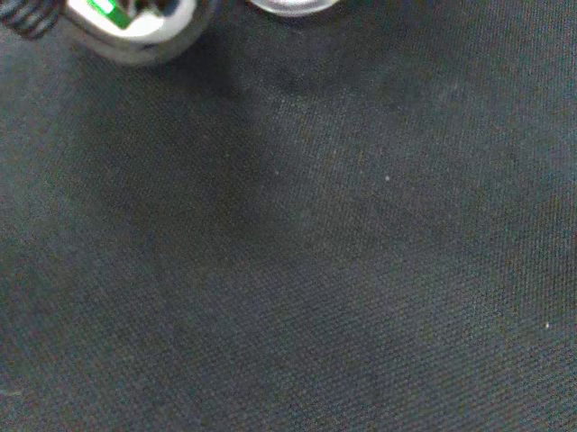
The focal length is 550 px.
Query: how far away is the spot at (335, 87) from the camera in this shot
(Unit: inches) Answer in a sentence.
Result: The spot at (335, 87) has a depth from the camera of 4.6 in.
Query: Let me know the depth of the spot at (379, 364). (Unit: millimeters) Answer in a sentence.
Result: Relative to the camera, the spot at (379, 364) sits at a depth of 91 mm.
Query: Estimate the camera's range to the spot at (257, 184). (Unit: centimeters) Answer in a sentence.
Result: Measured from the camera, the spot at (257, 184) is 10.5 cm away.
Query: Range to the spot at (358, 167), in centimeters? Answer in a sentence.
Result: The distance between the lens and the spot at (358, 167) is 10.8 cm.
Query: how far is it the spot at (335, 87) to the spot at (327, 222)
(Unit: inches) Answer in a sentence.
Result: As the crow flies, the spot at (335, 87) to the spot at (327, 222) is 1.3 in.
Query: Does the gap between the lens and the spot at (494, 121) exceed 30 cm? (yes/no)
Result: no
